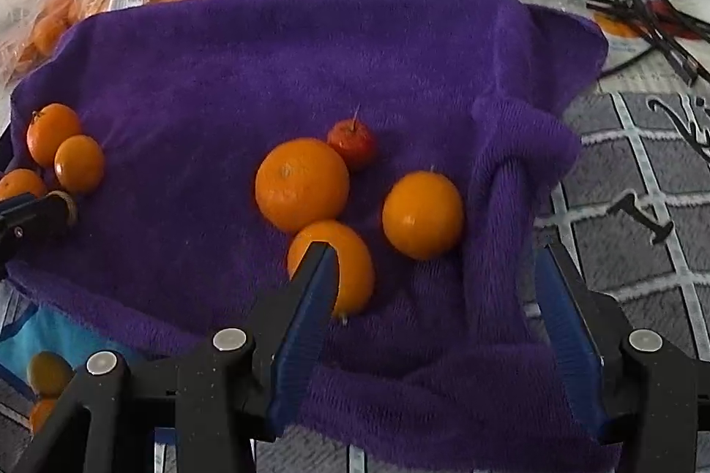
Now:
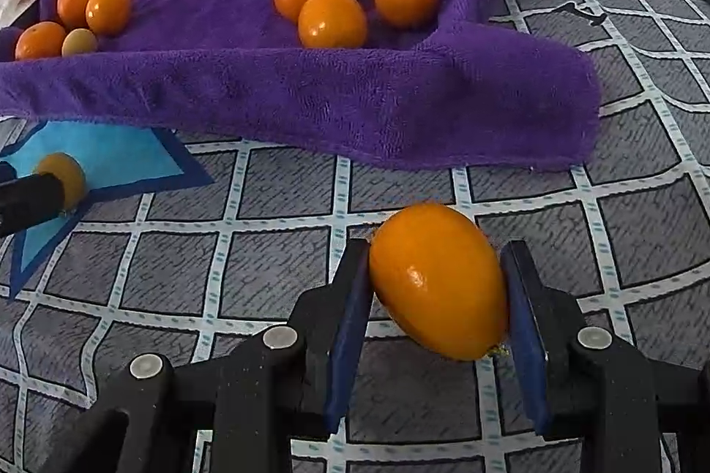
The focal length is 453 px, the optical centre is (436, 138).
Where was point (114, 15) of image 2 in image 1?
[85, 175]
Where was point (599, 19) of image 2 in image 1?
[663, 231]
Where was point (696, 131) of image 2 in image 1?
out of view
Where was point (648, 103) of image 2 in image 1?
hidden
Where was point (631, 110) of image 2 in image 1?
hidden
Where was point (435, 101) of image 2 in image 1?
[455, 440]
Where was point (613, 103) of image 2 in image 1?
hidden
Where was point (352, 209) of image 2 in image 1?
out of view
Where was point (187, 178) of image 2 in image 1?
hidden
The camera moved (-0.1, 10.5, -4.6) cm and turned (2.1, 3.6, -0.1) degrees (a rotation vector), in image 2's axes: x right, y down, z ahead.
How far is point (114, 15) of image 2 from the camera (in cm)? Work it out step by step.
Match in image 1: (85, 175)
Lens distortion: too large to triangulate
Depth by eye ≈ 22.4 cm
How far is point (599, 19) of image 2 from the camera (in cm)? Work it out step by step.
Match in image 1: (663, 231)
Lens distortion: too large to triangulate
Depth by eye ≈ 21.5 cm
